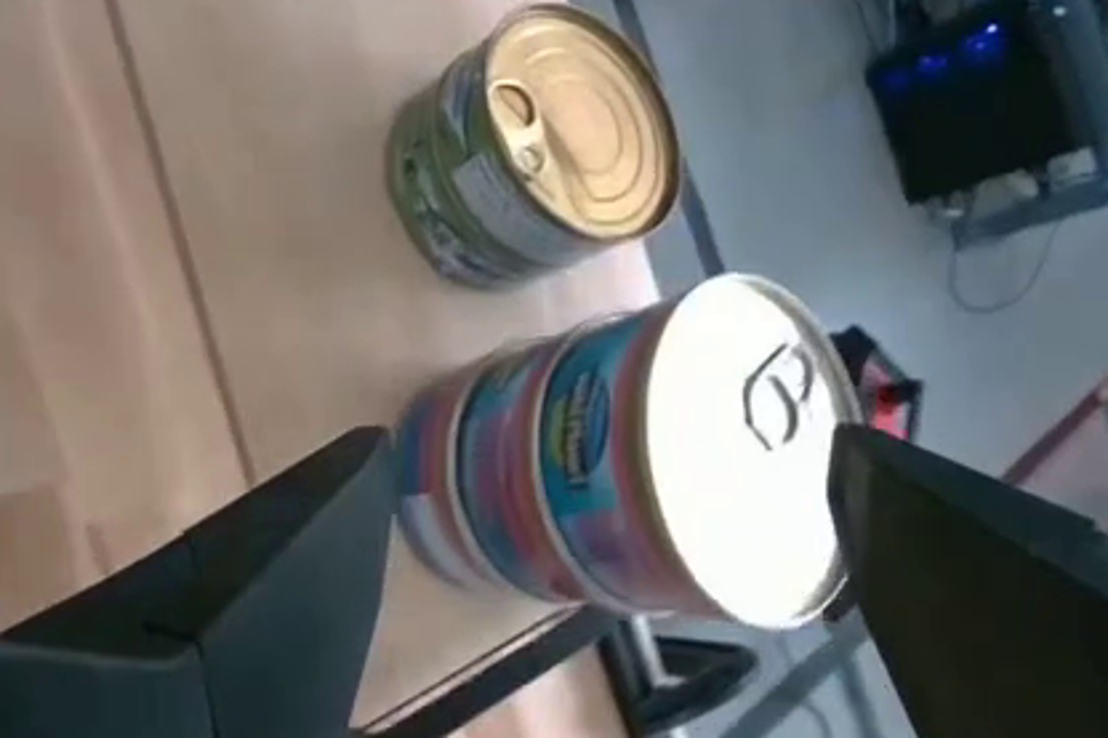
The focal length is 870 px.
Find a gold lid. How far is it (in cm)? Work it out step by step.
Location: (581, 115)
Edge pixels: (543, 6), (620, 238)
Apparent span = sqrt((620 - 543)**2 + (238 - 6)**2) = 244 px
Actual span ~ 8.3 cm
Distance from the camera = focal length * actual span / apparent span = 870 * 8.3 / 244 = 29.6 cm
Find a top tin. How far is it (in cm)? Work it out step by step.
Location: (747, 387)
Edge pixels: (730, 617), (763, 281)
Apparent span = sqrt((763 - 730)**2 + (617 - 281)**2) = 338 px
Actual span ~ 8.6 cm
Distance from the camera = focal length * actual span / apparent span = 870 * 8.6 / 338 = 22.1 cm
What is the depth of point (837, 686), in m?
1.97
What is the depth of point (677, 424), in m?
0.20
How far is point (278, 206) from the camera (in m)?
0.28
